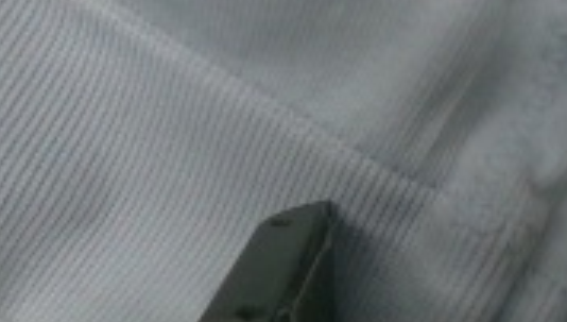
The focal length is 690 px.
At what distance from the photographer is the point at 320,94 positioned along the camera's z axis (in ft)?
0.38

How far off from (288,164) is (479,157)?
0.101ft

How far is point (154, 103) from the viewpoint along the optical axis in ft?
0.42

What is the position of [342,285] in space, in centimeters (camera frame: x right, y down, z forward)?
(1.0, 2.0, 10.9)

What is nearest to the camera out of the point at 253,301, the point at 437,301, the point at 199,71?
the point at 253,301

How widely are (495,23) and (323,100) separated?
3.0 cm

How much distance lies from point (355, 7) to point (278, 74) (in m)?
0.03

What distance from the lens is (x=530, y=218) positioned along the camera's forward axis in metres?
0.10

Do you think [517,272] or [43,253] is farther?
[43,253]

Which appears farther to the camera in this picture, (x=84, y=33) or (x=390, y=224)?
(x=84, y=33)

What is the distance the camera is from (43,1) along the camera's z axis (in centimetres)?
13.6

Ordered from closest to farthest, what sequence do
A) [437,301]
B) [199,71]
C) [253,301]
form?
[253,301]
[437,301]
[199,71]

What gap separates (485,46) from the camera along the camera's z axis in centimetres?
10.9

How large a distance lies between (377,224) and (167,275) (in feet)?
0.12

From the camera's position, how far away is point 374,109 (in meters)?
0.11

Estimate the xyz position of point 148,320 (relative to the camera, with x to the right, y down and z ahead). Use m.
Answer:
(-0.021, 0.026, 0.115)

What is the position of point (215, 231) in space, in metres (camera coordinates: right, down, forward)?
(-0.011, 0.012, 0.119)

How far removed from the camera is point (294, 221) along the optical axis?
0.315 feet

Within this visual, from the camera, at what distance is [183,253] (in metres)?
0.12

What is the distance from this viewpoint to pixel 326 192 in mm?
112

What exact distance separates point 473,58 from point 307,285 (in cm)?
4.9
